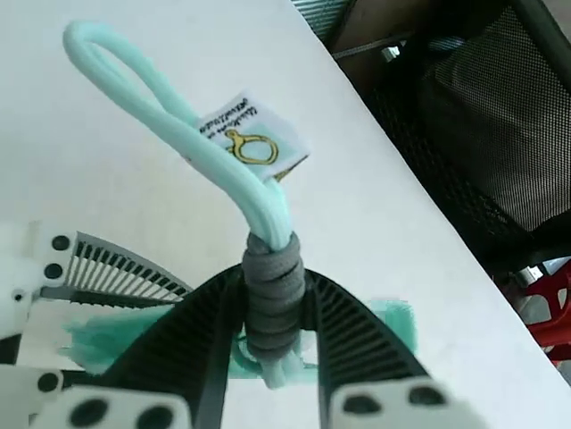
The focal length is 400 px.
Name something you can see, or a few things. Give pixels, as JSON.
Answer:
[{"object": "grey-wrapped zipper pull cord", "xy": [268, 299]}]

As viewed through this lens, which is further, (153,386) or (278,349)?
(278,349)

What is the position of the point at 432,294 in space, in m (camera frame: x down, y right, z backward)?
(0.091, 0.157, -0.460)

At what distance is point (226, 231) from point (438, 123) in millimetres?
430

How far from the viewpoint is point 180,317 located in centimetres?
10.4

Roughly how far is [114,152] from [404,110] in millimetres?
527

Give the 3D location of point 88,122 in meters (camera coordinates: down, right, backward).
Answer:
(-0.086, -0.192, -0.376)

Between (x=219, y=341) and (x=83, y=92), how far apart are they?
0.372m

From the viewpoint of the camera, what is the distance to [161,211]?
1.218 feet

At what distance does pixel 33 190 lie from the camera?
33.4 centimetres

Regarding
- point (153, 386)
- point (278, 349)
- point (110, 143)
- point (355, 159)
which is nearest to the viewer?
point (153, 386)

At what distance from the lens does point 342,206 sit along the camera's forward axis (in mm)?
458

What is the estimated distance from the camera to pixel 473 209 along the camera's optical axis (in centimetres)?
68.7

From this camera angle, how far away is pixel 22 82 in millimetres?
366

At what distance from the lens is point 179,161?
39.8 cm

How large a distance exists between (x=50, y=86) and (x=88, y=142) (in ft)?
0.219

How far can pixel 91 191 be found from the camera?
0.353 meters

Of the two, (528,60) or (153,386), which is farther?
(528,60)
